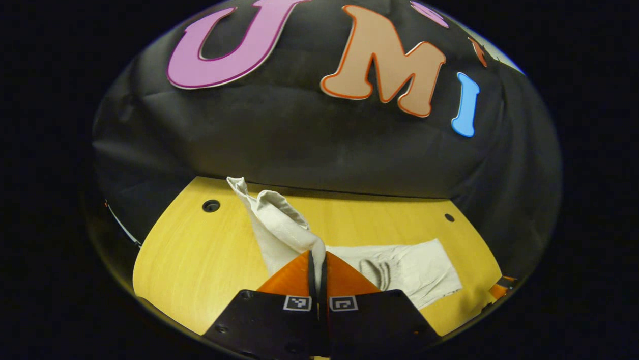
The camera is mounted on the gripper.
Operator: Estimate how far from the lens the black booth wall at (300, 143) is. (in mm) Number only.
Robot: 369
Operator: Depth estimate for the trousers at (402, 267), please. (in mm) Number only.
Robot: 285
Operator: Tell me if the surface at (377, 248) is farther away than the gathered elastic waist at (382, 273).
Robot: Yes
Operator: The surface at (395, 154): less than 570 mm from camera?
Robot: Yes
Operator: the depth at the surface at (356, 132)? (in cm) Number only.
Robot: 37.2
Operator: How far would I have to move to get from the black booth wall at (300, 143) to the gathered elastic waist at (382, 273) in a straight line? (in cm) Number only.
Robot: 37.8
